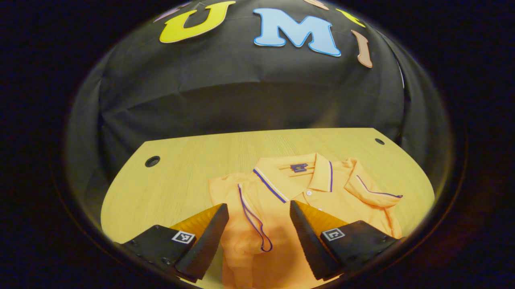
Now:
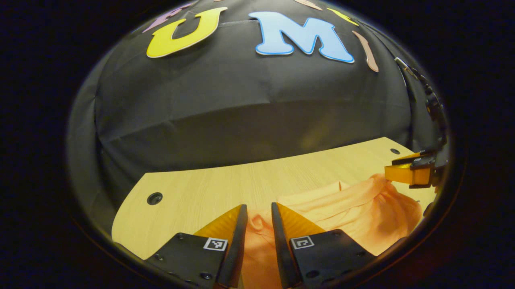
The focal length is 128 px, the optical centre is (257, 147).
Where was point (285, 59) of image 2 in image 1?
[278, 50]
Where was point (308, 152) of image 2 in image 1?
[292, 128]
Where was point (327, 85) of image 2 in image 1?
[312, 72]
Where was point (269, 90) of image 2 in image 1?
[261, 73]
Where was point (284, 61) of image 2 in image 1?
[276, 51]
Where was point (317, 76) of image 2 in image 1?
[304, 65]
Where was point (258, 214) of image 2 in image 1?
[239, 166]
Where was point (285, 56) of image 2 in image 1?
[278, 48]
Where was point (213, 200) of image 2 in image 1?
[205, 157]
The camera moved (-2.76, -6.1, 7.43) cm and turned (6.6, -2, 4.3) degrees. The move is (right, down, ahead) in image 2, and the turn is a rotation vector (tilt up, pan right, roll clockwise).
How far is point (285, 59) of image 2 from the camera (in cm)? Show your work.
Same point in image 1: (278, 50)
Lens distortion: too large to triangulate
Depth ≈ 28.4 cm
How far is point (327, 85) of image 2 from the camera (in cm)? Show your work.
Same point in image 1: (312, 72)
Lens distortion: too large to triangulate
Depth ≈ 32.7 cm
